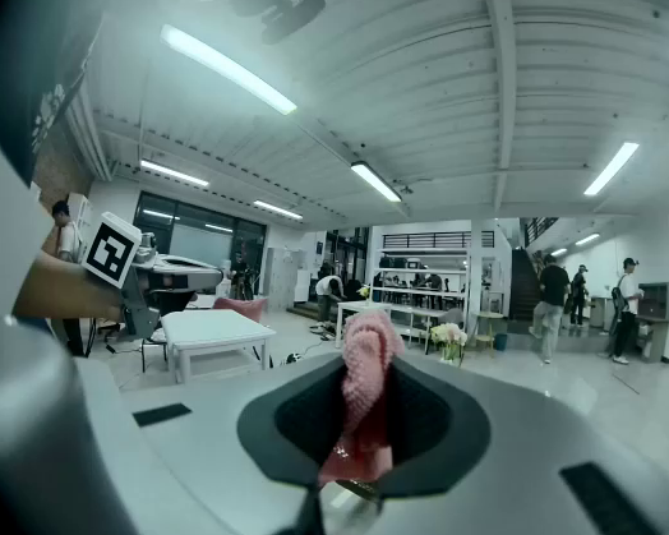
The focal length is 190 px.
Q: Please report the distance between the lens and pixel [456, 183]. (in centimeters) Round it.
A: 261 centimeters.
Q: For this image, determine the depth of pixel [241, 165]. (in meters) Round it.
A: 2.98 meters.
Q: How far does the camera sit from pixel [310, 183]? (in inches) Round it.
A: 137 inches.
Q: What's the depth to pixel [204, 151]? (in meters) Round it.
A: 2.55 meters.
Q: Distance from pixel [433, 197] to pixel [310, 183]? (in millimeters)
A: 2403 millimeters.
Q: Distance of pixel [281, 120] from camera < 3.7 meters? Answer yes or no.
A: Yes.
